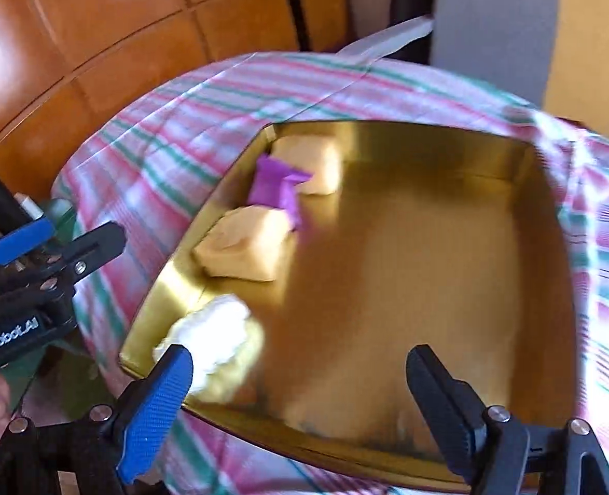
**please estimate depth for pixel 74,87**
roughly 564 mm

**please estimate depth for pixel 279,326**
roughly 229 mm

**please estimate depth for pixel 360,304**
roughly 228 mm

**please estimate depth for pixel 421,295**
roughly 222 mm

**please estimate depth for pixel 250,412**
roughly 192 mm

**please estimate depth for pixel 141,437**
roughly 68 mm

